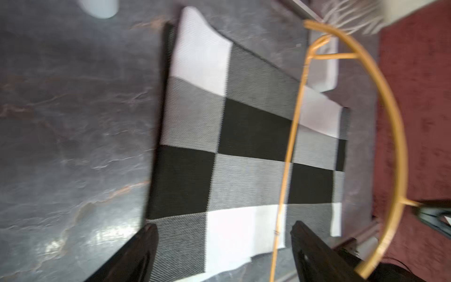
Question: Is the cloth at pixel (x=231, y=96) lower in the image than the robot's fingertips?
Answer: No.

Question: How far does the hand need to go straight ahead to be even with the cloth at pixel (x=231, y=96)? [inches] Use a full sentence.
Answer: The forward distance from the fingertips along the approach axis to the cloth at pixel (x=231, y=96) is 6.6 inches.

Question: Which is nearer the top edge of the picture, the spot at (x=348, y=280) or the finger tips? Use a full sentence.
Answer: The finger tips are nearer the top of the picture than the spot at (x=348, y=280).

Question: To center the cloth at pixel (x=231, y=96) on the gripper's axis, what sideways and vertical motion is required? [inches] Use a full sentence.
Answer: The in-plane displacement from the gripper axis to the cloth at pixel (x=231, y=96) amounts to 0.4 inches right and 1.5 inches up.

